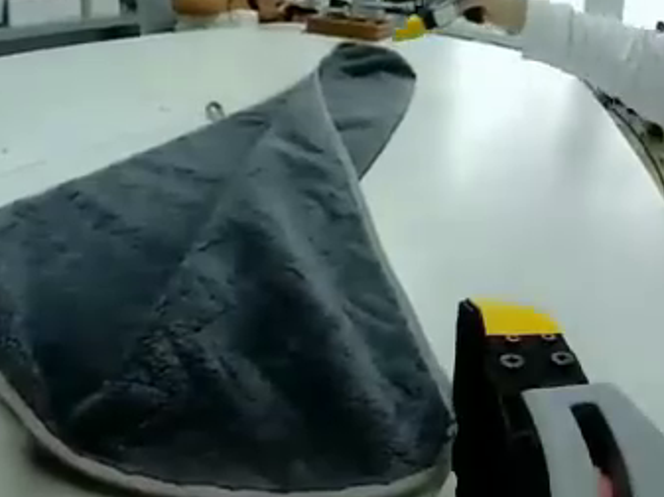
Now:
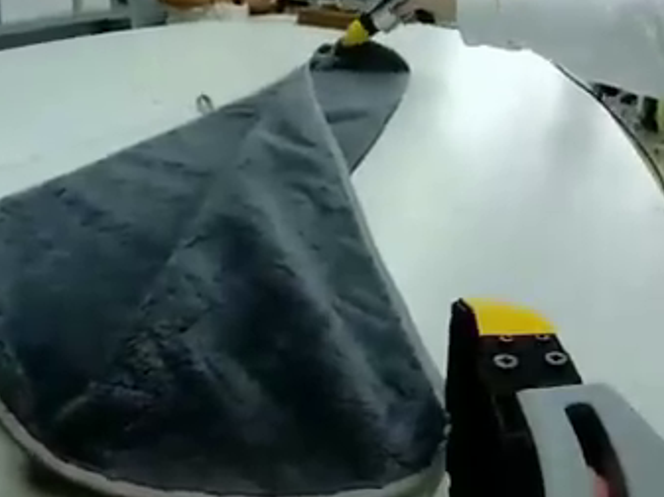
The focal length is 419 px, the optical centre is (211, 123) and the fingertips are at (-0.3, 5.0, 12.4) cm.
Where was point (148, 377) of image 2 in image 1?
[164, 375]
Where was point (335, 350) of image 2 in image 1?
[344, 350]
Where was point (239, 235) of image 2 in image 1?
[250, 240]
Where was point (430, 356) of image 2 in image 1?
[436, 358]
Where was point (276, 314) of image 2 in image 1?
[288, 317]
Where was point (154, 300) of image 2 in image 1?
[168, 302]
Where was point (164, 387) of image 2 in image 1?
[178, 386]
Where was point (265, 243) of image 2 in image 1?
[275, 247]
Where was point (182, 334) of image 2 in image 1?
[196, 334]
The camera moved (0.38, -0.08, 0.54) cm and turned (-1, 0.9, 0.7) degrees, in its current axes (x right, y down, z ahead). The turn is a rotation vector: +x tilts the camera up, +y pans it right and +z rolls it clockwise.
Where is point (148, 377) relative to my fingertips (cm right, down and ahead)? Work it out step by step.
Same point in image 1: (164, 375)
Lens distortion: too large to triangulate
Depth ≈ 13.3 cm
Right of the camera ≈ -2.3 cm
Down from the camera ≈ 9.4 cm
From the fingertips = (right, down, depth) - fingertips = (-2.3, 9.4, 13.3) - (-0.3, 5.0, 12.4) = (-2.0, 4.4, 0.9) cm
If I closed now, would that point be between the fingertips? no
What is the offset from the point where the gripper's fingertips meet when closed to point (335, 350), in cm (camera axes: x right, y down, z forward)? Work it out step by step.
Same point in image 1: (344, 350)
Lens distortion: too large to triangulate
Depth ≈ 15.1 cm
Right of the camera ≈ 5.2 cm
Down from the camera ≈ 9.4 cm
From the fingertips = (right, down, depth) - fingertips = (5.2, 9.4, 15.1) - (-0.3, 5.0, 12.4) = (5.5, 4.4, 2.7) cm
If I closed now, would that point be between the fingertips? no
